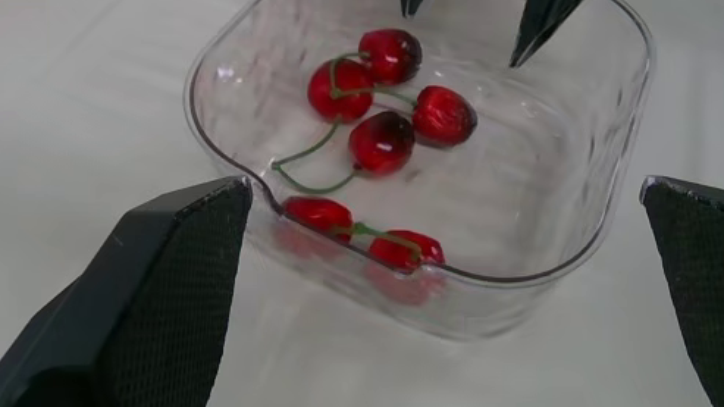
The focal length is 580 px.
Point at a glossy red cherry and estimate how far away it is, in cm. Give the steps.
Pixel: (382, 141)
Edge pixels: (351, 155), (413, 132)
Span in pixels = sqrt((413 - 351)**2 + (155 - 132)**2) = 66 px
Actual span ~ 2.9 cm
Depth = focal length * actual span / span in pixels = 580 * 2.9 / 66 = 25.5 cm
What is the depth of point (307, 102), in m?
0.29
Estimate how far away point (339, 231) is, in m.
0.24
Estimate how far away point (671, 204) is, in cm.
9.3
